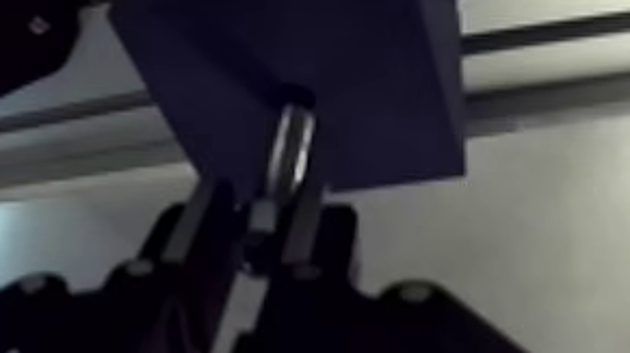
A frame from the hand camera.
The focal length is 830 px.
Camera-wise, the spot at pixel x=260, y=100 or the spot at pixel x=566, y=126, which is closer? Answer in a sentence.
Between the spot at pixel x=566, y=126 and the spot at pixel x=260, y=100, the nearer to the camera turns out to be the spot at pixel x=260, y=100.

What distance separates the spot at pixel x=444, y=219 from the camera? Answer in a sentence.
The spot at pixel x=444, y=219 has a depth from the camera of 33.6 cm.

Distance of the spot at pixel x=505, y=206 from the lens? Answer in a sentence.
The scene depth at the spot at pixel x=505, y=206 is 32.6 cm.

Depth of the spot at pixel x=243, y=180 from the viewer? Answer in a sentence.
The distance from the camera to the spot at pixel x=243, y=180 comes out to 23.4 cm.

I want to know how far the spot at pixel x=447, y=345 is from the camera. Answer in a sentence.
The spot at pixel x=447, y=345 appears at a camera distance of 11.6 cm.

